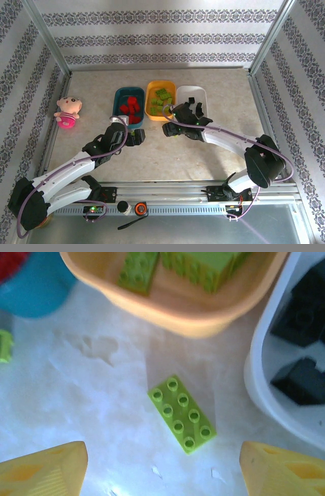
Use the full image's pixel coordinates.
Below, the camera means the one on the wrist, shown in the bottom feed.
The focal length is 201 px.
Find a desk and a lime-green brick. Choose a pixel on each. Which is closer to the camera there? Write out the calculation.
Desk: at (76, 404), depth ≈ 19.5 cm
Lime-green brick: at (181, 413), depth ≈ 17.2 cm
Depths: 17.2 < 19.5
Closer: lime-green brick
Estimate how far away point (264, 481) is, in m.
0.073
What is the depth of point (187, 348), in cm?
19.1
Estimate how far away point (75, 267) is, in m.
0.142
